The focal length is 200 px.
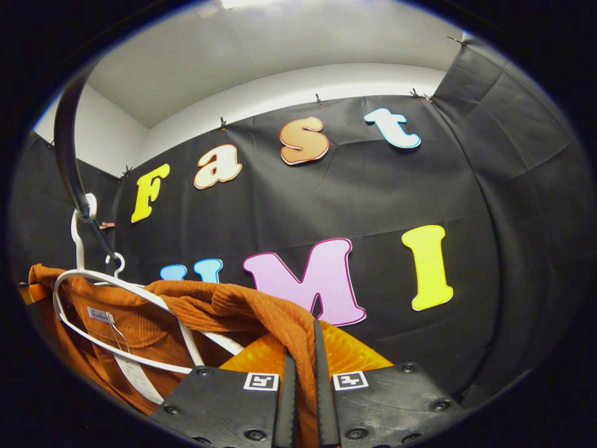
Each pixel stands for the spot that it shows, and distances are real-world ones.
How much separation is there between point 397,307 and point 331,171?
1.709 feet

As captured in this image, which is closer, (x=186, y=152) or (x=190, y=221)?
(x=190, y=221)

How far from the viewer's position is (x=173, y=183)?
2.461 feet

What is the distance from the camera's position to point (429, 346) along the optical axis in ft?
1.23

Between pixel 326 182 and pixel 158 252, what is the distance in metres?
0.72

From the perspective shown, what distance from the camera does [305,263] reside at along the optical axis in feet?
1.82

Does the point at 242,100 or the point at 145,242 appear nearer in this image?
the point at 145,242

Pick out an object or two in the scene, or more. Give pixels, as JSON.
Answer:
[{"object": "small white neck label", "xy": [99, 315]}]

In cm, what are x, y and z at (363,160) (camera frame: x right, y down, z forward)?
(22.1, -24.7, 62.4)

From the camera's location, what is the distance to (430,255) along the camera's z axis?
0.48 m

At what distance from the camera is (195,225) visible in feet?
2.20

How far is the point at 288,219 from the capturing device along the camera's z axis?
612mm

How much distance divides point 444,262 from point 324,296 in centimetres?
37.9

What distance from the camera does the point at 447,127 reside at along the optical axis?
600 millimetres

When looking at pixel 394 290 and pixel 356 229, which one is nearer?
pixel 394 290

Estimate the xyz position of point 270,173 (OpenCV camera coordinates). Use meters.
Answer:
(-0.098, -0.204, 0.679)

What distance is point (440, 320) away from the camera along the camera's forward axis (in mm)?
400

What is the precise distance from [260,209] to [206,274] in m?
0.32
